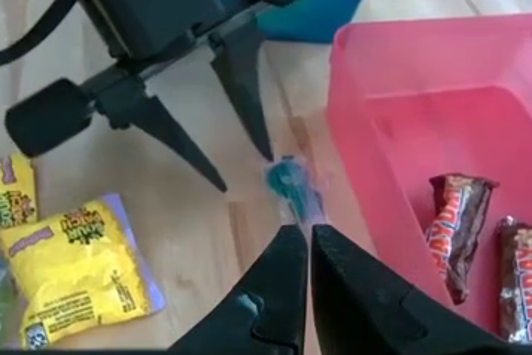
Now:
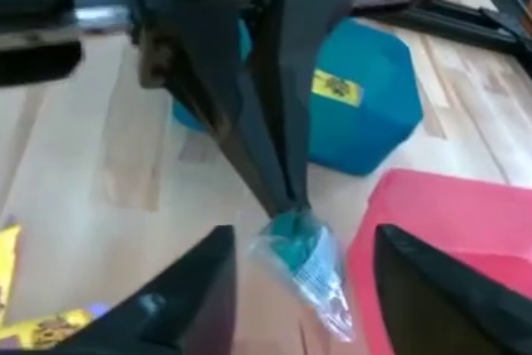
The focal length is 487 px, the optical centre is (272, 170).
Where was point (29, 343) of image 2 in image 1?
[61, 233]
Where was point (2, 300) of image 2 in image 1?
[31, 205]
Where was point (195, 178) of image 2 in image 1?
[176, 76]
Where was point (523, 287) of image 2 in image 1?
[498, 112]
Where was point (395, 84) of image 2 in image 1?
out of view
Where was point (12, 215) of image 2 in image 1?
hidden
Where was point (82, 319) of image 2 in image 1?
[100, 207]
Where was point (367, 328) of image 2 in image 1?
[350, 173]
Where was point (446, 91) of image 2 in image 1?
out of view
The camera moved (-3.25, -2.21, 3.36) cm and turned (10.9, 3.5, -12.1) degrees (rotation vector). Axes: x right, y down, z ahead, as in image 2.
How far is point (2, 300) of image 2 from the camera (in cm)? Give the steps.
In image 1: (31, 205)
Lens distortion: small
Without the rotation = (31, 205) rotated by (-10.9, -3.5, 12.1) degrees = (-25, 244)
Parallax in y = 244 − 300 = -56 px
Pixels from centre = 244 − 170 = 74 px
Depth = (focal length × move down − pixels from centre × move ahead) ÷ parallax = (487 × (-2.21) − 74 × 3.36) ÷ (-56) = (-1076.27 − 248.64) ÷ (-56) = -1324.91 ÷ (-56) = 23.7 cm
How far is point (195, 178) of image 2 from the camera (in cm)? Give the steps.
In image 1: (176, 76)
Lens distortion: small
Without the rotation = (176, 76) rotated by (-10.9, -3.5, 12.1) degrees = (159, 148)
Parallax in x = 159 − 195 = -36 px
Pixels from centre = 159 − 272 = -113 px
Depth = (focal length × move right − pixels from centre × move ahead) ÷ parallax = (487 × (-3.25) − (-113) × 3.36) ÷ (-36) = (-1582.75 − (-379.68)) ÷ (-36) = -1203.07 ÷ (-36) = 33.4 cm
